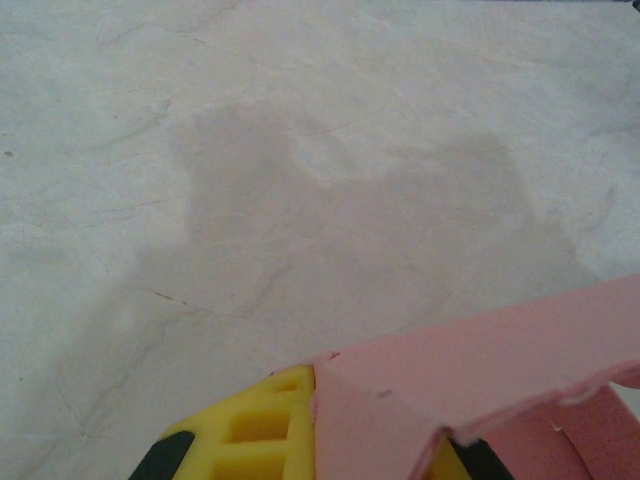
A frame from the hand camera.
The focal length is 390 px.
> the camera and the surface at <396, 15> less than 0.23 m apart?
no
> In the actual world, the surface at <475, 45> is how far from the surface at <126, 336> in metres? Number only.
0.386
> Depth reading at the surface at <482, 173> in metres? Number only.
0.294
